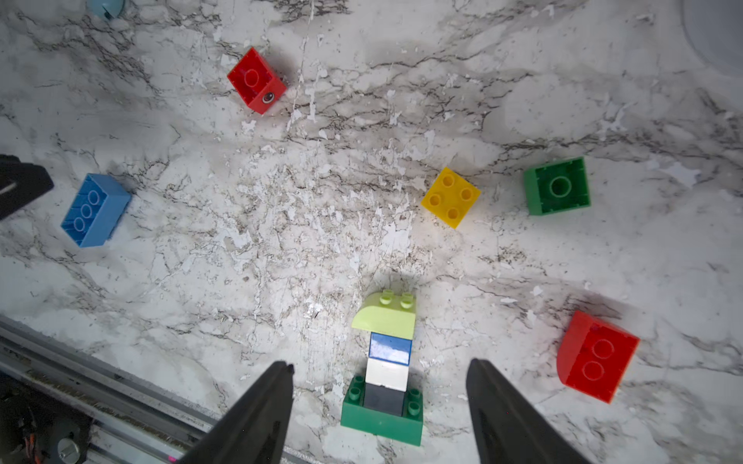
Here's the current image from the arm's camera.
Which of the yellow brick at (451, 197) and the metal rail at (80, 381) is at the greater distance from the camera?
The more distant is the metal rail.

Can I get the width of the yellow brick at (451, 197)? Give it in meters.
I'd put it at 0.03 meters.

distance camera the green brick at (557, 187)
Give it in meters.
Looks like 0.18 meters.

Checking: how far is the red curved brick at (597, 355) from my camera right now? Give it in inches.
The camera is 7 inches from the red curved brick at (597, 355).

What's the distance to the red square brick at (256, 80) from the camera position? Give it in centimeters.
I'd estimate 22 centimeters.

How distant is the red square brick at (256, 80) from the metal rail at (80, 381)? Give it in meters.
Just about 0.38 meters.

